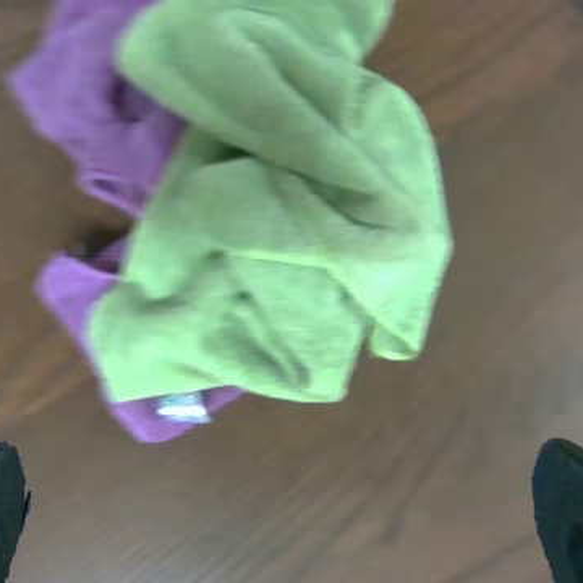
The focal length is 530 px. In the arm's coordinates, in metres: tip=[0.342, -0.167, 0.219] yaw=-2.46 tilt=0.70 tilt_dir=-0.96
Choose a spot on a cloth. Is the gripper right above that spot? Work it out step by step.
Cloth: pixel (292, 237)
Going straight down, the gripper lands at: (247, 447)
Error right in the picture ≈ 0.020 m
Error up in the picture ≈ 0.109 m
Picture right, in the arm's axes = (cos(yaw), sin(yaw)) = (cos(-2.46), sin(-2.46)) = (-0.777, -0.630)
Picture up, in the arm's axes = (-sin(yaw), cos(yaw)) = (0.630, -0.777)
Move = error right · picture right + error up · picture up = 0.020 · (-0.777, -0.630) + 0.109 · (0.630, -0.777) = (0.053, -0.097) m
New position = tip + move = (0.342, -0.167) + (0.053, -0.097) = (0.395, -0.264) m
Distance to move = √(0.053² + (-0.097)²) = 0.111 m
Lined up (within 0.02 m)? 0.111 ≥ 0.02, so no
